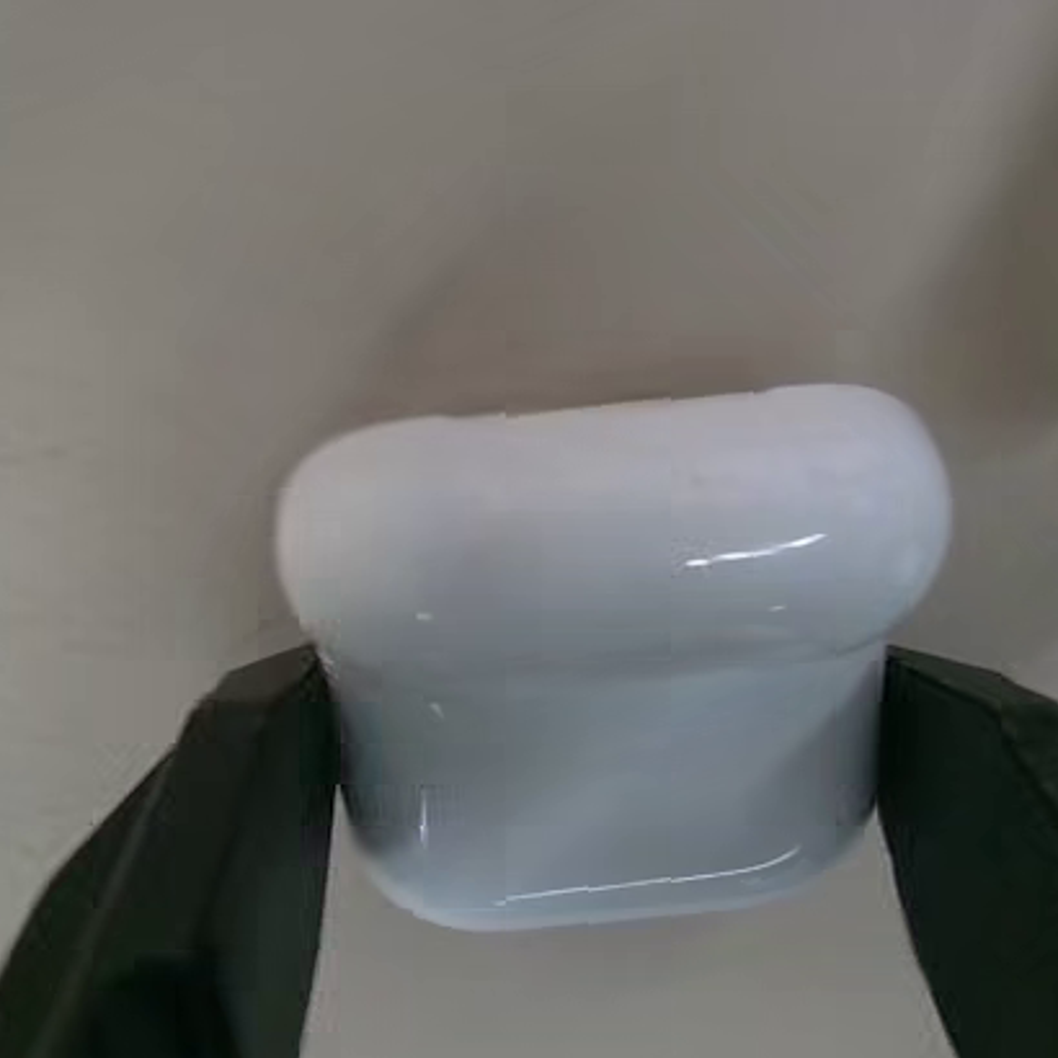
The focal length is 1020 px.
* **width of the glossy white case seen at (599, 625) in scene:** 45mm
* **depth at the glossy white case seen at (599, 625):** 78mm
